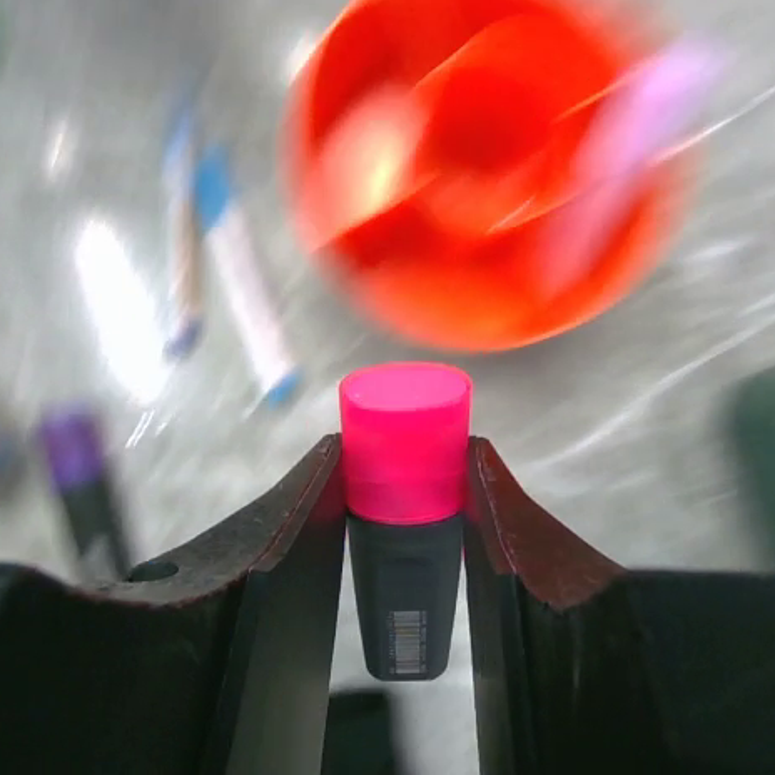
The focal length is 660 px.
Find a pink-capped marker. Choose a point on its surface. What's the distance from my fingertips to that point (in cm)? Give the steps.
Where the fingertips would meet: pixel (405, 452), depth ≈ 14.9 cm
Pink-capped marker: pixel (406, 411), depth ≈ 11.9 cm
Ahead = object depth - fingertip depth = 11.9 - 14.9 = -3.0 cm
Right of the fingertips ≈ 0.1 cm
Down from the fingertips ≈ -1.1 cm
Straight-line distance = sqrt(ahead^2 + right^2 + down^2) = sqrt((-3.0)^2 + 0.1^2 + (-1.1)^2) = 3.2 cm
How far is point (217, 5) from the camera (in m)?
0.338
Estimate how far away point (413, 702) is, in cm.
33.9
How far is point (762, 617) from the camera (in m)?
0.032
